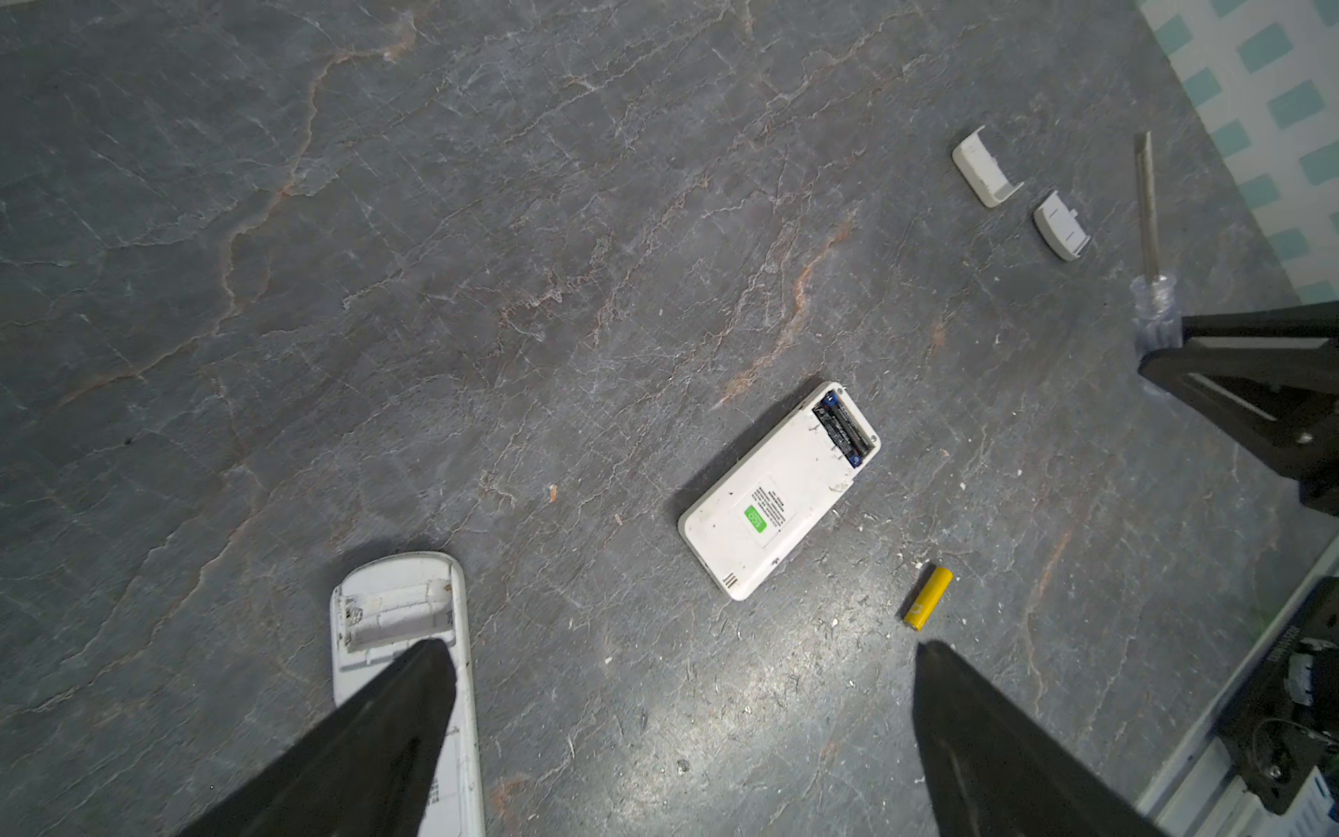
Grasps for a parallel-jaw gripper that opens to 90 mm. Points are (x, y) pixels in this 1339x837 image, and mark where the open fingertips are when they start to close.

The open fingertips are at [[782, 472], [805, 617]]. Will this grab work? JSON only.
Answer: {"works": false, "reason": "finger_hits_object"}

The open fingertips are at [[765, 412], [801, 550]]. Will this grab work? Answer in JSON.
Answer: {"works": true}

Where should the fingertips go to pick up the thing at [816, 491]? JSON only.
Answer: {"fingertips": [[742, 431], [817, 534]]}

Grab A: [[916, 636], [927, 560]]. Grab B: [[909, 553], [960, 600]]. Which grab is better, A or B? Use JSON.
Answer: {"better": "B", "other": "slips"}

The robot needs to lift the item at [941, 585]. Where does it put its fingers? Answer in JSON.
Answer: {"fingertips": [[908, 578], [939, 614]]}

